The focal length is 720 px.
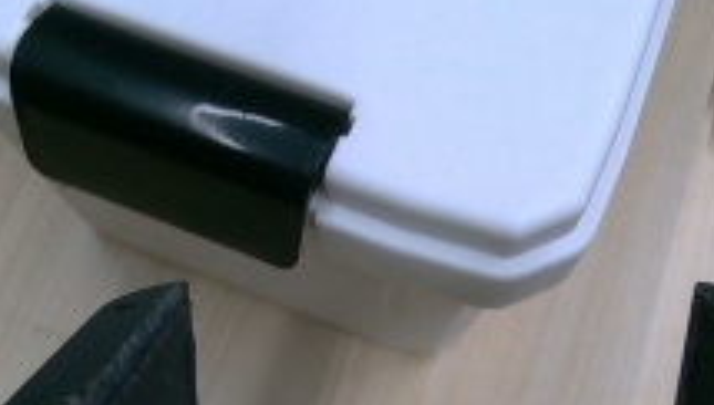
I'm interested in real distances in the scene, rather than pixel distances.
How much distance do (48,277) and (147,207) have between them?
150 mm

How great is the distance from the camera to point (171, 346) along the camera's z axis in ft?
0.30

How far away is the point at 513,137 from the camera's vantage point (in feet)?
0.47

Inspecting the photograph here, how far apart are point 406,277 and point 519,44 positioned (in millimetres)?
54

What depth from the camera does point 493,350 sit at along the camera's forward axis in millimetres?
273

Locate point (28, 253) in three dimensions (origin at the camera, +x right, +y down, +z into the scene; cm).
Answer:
(-13.0, 2.1, 28.8)

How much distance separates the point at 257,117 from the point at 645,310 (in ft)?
0.66

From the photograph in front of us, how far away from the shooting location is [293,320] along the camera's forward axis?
0.909ft

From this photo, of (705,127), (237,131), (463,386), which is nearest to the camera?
(237,131)

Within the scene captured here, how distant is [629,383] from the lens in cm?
26.8

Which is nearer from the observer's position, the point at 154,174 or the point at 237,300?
the point at 154,174

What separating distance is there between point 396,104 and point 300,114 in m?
0.02

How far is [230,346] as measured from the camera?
0.27m

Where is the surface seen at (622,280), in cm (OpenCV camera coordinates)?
(10.7, 3.1, 28.5)

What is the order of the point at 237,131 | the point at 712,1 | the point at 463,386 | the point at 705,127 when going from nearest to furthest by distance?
the point at 237,131 → the point at 463,386 → the point at 705,127 → the point at 712,1

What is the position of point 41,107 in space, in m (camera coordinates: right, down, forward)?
(-0.062, -0.018, 0.147)

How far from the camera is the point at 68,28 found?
0.485ft

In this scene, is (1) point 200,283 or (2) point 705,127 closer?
(1) point 200,283

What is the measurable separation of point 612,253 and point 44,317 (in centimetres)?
22.6

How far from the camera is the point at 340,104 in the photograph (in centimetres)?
14.6

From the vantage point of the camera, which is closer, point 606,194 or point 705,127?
point 606,194

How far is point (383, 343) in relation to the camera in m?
0.27

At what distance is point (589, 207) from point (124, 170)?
0.10m
